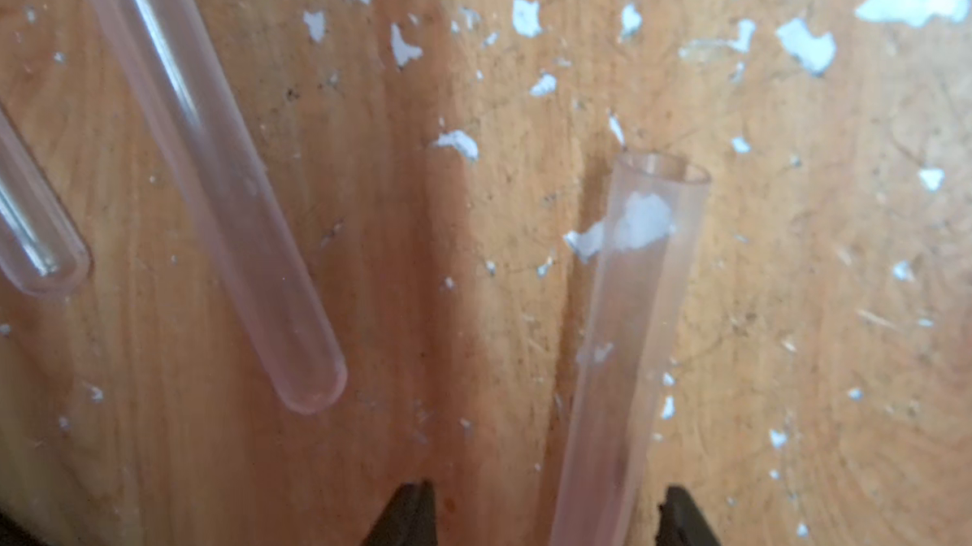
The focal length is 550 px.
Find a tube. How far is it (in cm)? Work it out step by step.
Position in the image: (613, 341)
Opposite edges: (569, 425), (648, 444)
Apparent span = sqrt((648 - 569)^2 + (444 - 425)^2) = 81 px
Actual span: about 1.6 cm
Distance = focal length * actual span / apparent span = 550 * 1.6 / 81 = 10.9 cm
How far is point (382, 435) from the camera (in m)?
0.122
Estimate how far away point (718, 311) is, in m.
0.097
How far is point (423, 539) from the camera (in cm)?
9.8
